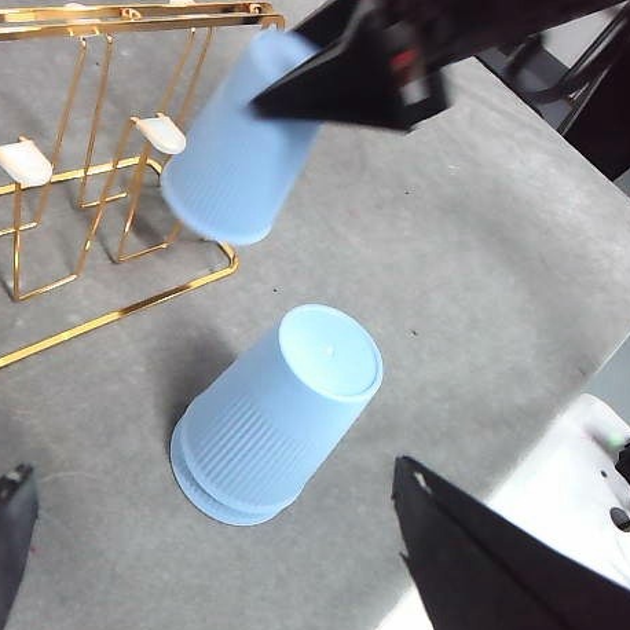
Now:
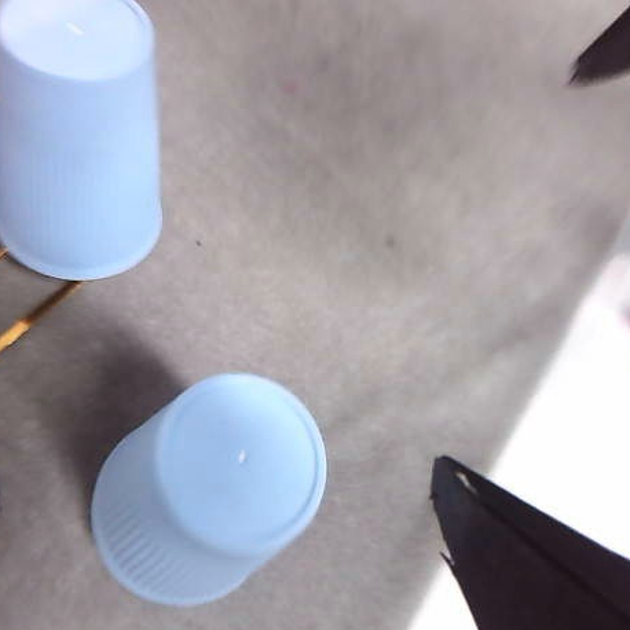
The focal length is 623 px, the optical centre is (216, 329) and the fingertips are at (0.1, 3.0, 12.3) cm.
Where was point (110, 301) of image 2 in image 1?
[207, 308]
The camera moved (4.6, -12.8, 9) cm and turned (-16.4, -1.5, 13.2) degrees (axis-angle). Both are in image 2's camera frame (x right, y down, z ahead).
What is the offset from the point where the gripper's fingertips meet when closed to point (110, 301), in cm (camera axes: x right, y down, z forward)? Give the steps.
Same point in image 1: (207, 308)
Lens distortion: small
Without the rotation = (207, 308) rotated by (16.4, 1.5, -13.2) degrees = (197, 125)
Parallax in y = 125 − 301 = -176 px
Pixels from centre = 125 − 329 = -204 px
Depth = (focal length × move down − pixels from centre × move ahead) / parallax = (623 × (-12.8) − (-204) × 9) / (-176) = (-7974.4 − (-1836)) / (-176) = -6138.4 / (-176) = 34.9 cm
Right of the camera = (x − centre x) × depth / focal length = (110 − 216) × 34.9 / 623 = -5.9 cm
Down from the camera = (y − centre y) × depth / focal length = (301 − 329) × 34.9 / 623 = -1.6 cm
Offset = (right, down, depth) − fingertips = (-5.9, -1.6, 34.9) − (0.1, 3.0, 12.3) = (-6.0, -4.6, 22.6) cm
Is that point where the fingertips would close? no
